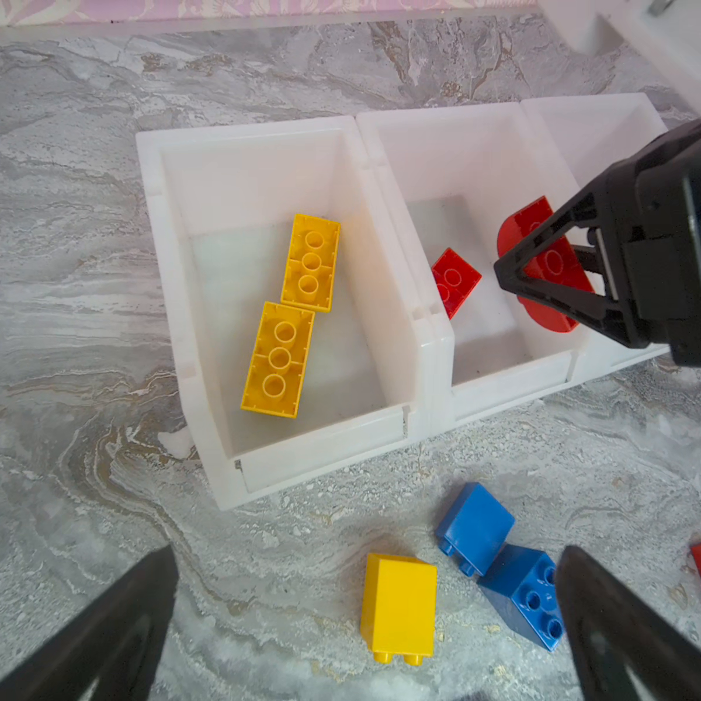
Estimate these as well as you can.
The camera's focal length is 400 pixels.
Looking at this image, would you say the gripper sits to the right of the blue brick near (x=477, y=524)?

no

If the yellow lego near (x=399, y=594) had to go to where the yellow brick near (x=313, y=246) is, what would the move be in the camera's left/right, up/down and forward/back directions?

left by 5.3 cm, then up by 18.4 cm, then forward by 7.2 cm

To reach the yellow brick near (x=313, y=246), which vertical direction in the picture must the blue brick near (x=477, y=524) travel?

up

